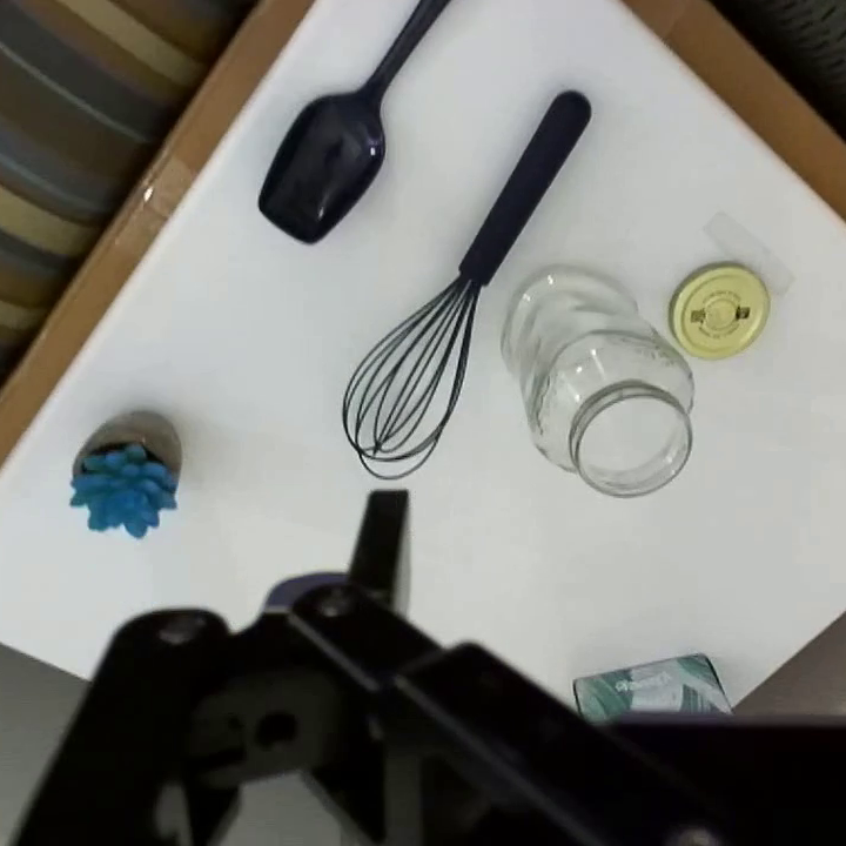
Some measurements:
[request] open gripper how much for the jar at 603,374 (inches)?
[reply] approximately 3.3 inches
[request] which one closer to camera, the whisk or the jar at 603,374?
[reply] the jar
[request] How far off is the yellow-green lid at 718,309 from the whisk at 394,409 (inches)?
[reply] approximately 8.9 inches
